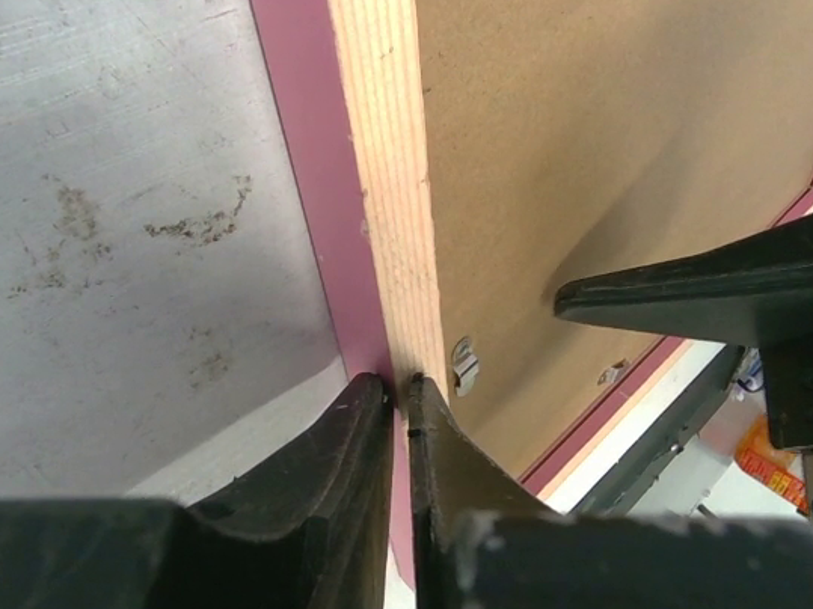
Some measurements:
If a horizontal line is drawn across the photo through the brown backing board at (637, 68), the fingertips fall below it.
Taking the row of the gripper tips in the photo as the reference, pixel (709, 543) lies below it.
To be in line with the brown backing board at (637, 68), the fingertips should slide 6 centimeters to the right.
